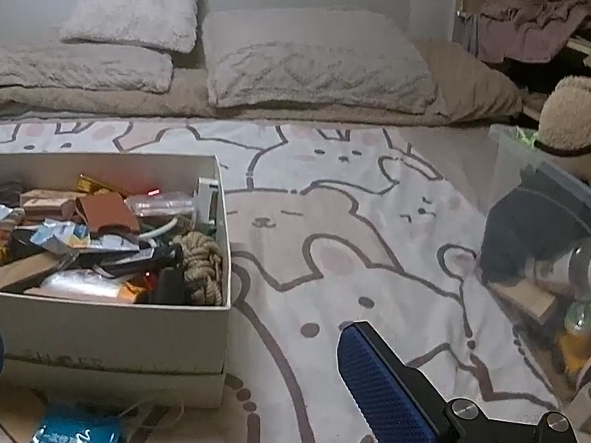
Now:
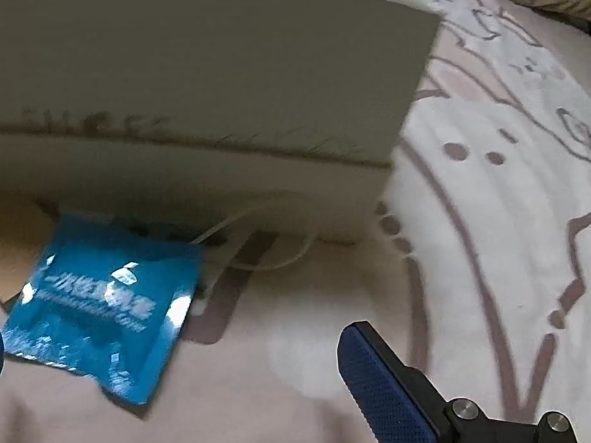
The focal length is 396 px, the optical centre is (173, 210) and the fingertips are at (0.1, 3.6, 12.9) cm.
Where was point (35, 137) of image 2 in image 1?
[32, 363]
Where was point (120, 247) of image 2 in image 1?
[81, 419]
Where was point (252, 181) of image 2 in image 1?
[146, 385]
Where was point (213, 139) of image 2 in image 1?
[124, 368]
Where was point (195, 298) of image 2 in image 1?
out of view
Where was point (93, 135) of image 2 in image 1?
[63, 365]
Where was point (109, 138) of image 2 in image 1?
[72, 367]
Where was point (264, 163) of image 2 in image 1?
[153, 376]
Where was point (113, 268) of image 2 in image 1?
[78, 431]
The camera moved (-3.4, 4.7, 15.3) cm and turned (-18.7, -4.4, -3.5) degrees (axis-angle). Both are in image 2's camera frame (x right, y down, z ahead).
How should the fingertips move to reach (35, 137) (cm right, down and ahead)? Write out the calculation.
In image 1: (32, 363)
Lens distortion: too large to triangulate
Depth by eye ≈ 15.8 cm
Right of the camera ≈ -5.8 cm
Down from the camera ≈ -3.1 cm
Offset = (right, down, depth) - fingertips = (-5.8, -3.1, 15.8) - (0.1, 3.6, 12.9) = (-5.9, -6.7, 2.9) cm
Would closing now pinch that exact spot? no
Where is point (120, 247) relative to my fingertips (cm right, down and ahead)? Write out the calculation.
In image 1: (81, 419)
Lens distortion: too large to triangulate
Depth by eye ≈ 15.8 cm
Right of the camera = (x - centre x) · depth / focal length = (120 - 173) · 15.8 / 396 = -2.1 cm
Down from the camera = (y - centre y) · depth / focal length = (247 - 210) · 15.8 / 396 = 1.5 cm
Offset = (right, down, depth) - fingertips = (-2.1, 1.5, 15.8) - (0.1, 3.6, 12.9) = (-2.2, -2.1, 2.9) cm
Would closing now pinch that exact spot? no
